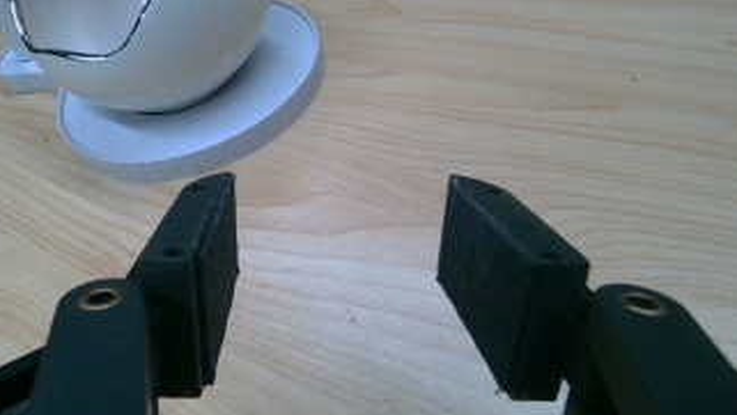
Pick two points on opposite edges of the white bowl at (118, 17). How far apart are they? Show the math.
Physical size ≈ 13.0 cm
Edges: (14, 17), (262, 17)
Apparent size = 262 - 14 = 248 px
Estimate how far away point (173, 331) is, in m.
0.075
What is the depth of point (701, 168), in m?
0.204
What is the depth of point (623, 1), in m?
0.287
